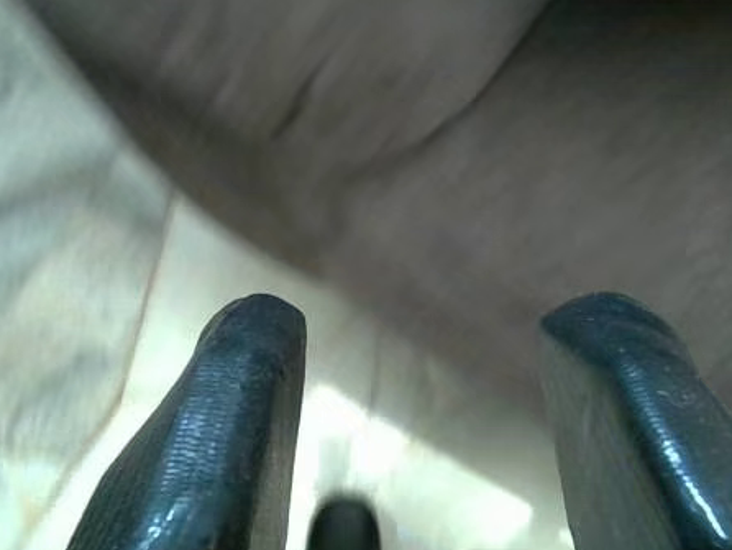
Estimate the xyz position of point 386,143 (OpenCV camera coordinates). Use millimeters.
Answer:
(8, -49, 252)

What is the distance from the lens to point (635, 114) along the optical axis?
0.838 ft

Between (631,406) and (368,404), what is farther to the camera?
(368,404)

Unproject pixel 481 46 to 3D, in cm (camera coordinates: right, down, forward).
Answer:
(3.9, -7.7, 22.5)

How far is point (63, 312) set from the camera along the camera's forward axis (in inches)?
26.48

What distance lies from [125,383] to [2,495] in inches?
5.77

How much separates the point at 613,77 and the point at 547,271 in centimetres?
7.9

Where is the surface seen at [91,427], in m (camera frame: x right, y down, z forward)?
(-0.264, 0.147, 0.643)

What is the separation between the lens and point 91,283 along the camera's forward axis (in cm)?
68.2

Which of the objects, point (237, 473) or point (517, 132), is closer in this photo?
point (237, 473)

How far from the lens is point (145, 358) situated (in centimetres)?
66.8

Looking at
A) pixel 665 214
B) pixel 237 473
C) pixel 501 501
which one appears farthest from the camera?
pixel 501 501

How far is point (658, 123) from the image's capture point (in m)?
0.26

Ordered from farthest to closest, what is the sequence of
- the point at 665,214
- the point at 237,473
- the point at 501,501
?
the point at 501,501 > the point at 665,214 > the point at 237,473

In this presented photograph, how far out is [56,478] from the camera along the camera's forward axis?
0.63 metres

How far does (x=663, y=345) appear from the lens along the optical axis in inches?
3.05

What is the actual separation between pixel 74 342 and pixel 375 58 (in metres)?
0.55

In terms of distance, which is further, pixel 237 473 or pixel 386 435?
pixel 386 435

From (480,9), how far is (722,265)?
0.13 m

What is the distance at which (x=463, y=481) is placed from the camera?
0.65 meters

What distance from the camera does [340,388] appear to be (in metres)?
0.67
